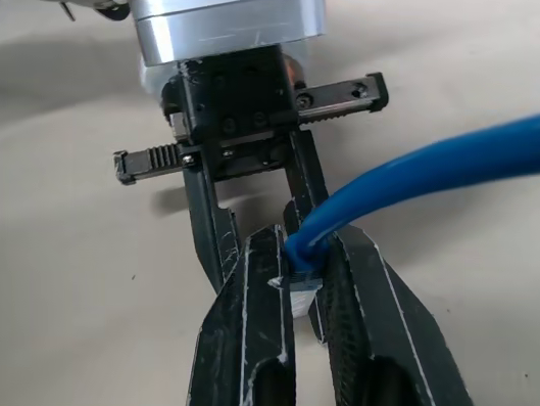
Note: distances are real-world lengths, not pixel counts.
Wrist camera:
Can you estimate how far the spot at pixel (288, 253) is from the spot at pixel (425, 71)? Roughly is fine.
The spot at pixel (288, 253) lies at a distance from the spot at pixel (425, 71) of about 7 inches.

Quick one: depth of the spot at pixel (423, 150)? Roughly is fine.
The spot at pixel (423, 150) appears at a camera distance of 2 inches.

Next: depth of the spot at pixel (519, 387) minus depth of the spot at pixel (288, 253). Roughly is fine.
The spot at pixel (519, 387) sits deeper in the scene than the spot at pixel (288, 253), by 2 inches.

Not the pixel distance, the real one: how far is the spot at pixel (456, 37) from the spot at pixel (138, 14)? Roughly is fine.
The 3D distance between the spot at pixel (456, 37) and the spot at pixel (138, 14) comes to 8 inches.

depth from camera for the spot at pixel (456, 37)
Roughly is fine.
The scene depth at the spot at pixel (456, 37) is 9 inches.

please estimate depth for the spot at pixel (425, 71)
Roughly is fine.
The distance between the lens and the spot at pixel (425, 71) is 8 inches.

